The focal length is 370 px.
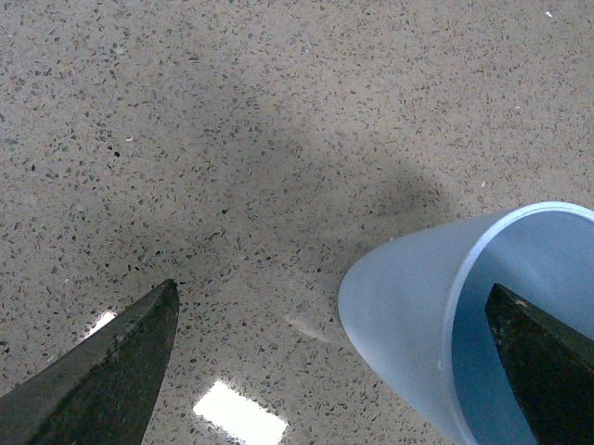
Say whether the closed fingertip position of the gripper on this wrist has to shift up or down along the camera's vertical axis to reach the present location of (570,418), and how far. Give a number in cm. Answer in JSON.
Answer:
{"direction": "down", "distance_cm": 1.7}

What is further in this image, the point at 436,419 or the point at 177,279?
the point at 177,279

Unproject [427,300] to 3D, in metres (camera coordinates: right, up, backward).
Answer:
(0.035, -0.019, -0.099)

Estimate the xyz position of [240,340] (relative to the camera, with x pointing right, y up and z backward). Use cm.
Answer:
(-2.6, -5.4, -17.7)

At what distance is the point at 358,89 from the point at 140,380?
0.183 m

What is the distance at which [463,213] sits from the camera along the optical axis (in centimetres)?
22.0

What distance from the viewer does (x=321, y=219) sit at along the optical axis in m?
0.194

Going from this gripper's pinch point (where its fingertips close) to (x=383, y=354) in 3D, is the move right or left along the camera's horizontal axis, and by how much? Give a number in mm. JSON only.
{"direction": "right", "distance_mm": 20}

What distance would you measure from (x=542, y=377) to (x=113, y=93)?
192mm

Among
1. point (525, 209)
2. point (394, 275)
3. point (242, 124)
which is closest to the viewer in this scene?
point (525, 209)

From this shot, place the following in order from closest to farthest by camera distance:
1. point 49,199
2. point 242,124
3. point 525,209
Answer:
point 525,209 → point 49,199 → point 242,124

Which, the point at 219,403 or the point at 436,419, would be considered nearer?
the point at 436,419

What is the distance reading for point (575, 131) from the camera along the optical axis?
0.830 feet

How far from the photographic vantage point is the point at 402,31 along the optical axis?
22.1 cm

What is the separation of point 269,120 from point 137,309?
0.430 ft

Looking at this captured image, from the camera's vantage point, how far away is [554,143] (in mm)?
246

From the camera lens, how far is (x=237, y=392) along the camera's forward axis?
0.572 ft

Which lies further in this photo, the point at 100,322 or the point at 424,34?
the point at 424,34

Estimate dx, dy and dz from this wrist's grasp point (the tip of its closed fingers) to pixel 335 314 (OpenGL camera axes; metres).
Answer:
(0.011, -0.023, -0.089)

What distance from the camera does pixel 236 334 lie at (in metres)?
0.176

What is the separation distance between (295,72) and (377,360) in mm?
149

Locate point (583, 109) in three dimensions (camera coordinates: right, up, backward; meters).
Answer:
(0.201, 0.083, -0.257)

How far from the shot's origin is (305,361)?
185 mm

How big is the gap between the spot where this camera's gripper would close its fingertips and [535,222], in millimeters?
70

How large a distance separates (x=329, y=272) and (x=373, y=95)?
0.104 metres

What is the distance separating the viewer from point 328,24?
0.680 feet

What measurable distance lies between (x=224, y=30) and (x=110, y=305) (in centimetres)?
14.6
